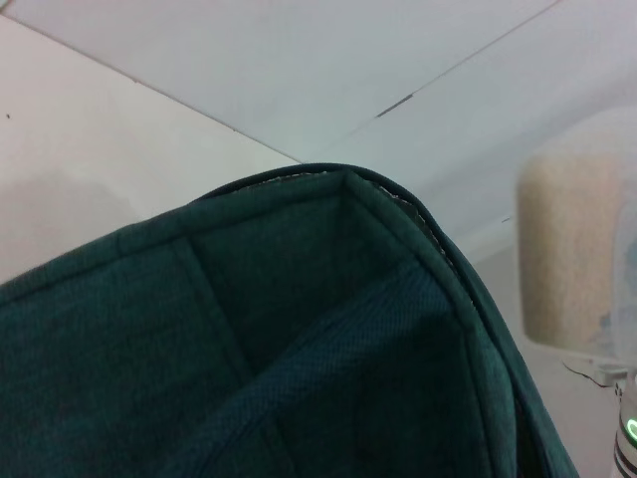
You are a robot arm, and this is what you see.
Depth-wise, the spot at pixel x=121, y=187 or the spot at pixel x=565, y=432: which comes first? Tell me briefly.
Answer:
The spot at pixel x=121, y=187.
How much distance separates the camera from the spot at pixel x=273, y=135? (in centimeters) Answer in a sentence.
Answer:
It's 61.3cm away.
So which is further, the spot at pixel x=153, y=194 or the spot at pixel x=342, y=80? Answer in a sentence.
Answer:
That's the spot at pixel x=342, y=80.
Where along the depth axis is the spot at pixel x=250, y=97, counting from the camera? (in centimeters) Tell me briefly.
Answer:
Close to 53.6cm.
Can you tell how far the spot at pixel x=483, y=270 is from the camera? (in centimeters) Tell me briefly.
Answer:
Depth: 161.1cm.
If you stretched a string from the spot at pixel x=273, y=135 straight to the spot at pixel x=153, y=194, how long would it be? (in centimeters) Tell me briefly.
Answer:
About 21.6cm, straight-line.
Could you work out the distance between the spot at pixel x=250, y=97 and the spot at pixel x=121, y=187? (in centimeters) Tell me briefly.
Answer:
Looks like 18.3cm.
